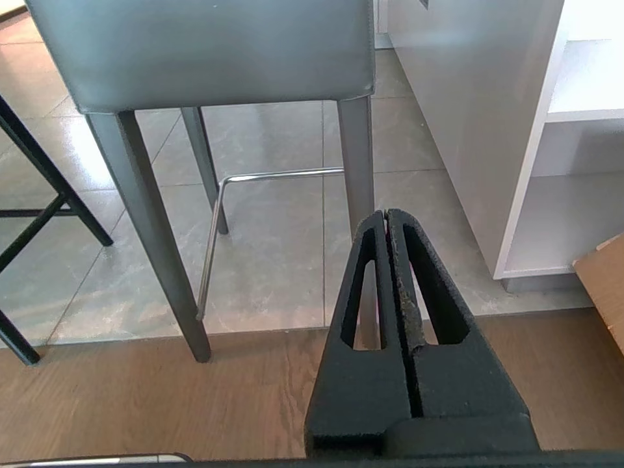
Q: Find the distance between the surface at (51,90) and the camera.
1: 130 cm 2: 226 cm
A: 2
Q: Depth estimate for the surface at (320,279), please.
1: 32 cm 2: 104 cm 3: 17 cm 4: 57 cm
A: 2
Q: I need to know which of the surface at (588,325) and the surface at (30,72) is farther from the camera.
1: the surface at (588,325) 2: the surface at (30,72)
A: 2
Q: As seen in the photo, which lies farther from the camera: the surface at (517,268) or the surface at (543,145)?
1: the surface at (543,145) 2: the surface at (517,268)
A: 1
